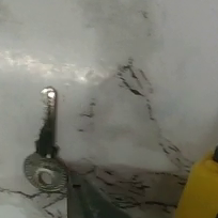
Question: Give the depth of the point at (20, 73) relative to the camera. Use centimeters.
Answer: Its depth is about 16.0 cm.

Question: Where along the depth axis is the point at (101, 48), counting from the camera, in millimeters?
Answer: 147 mm.

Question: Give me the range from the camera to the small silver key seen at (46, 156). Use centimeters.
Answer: 16.6 cm.

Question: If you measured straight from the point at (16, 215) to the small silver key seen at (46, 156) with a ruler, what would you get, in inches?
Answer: It comes to 1.4 in.

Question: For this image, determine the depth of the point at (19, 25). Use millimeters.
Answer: Maybe 154 mm.

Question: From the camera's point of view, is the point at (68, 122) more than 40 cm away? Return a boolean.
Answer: false

